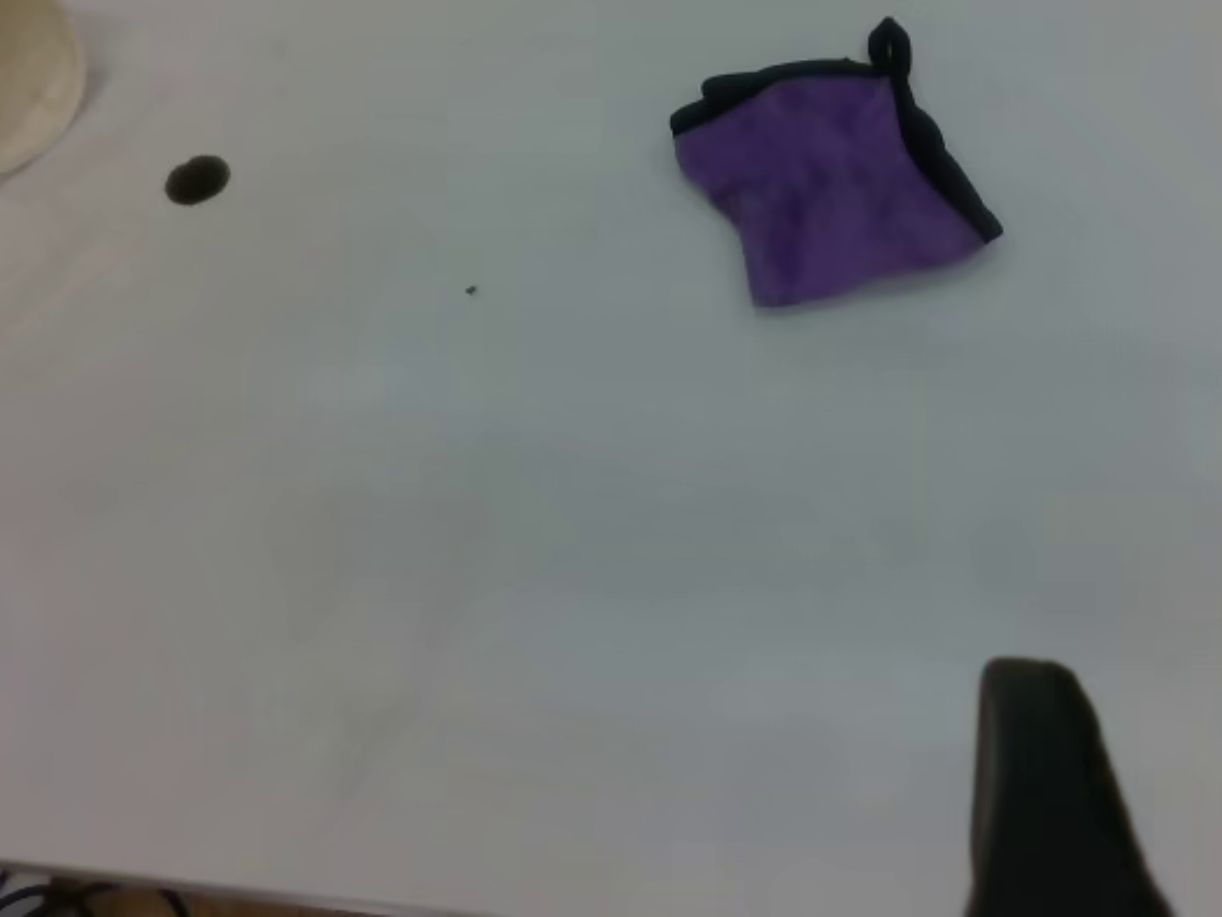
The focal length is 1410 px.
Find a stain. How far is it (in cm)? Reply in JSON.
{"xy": [199, 180], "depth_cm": 63.6}
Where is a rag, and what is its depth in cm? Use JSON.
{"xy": [827, 196], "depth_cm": 59.3}
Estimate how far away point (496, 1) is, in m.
0.683
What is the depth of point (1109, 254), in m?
0.574
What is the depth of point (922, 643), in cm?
49.2
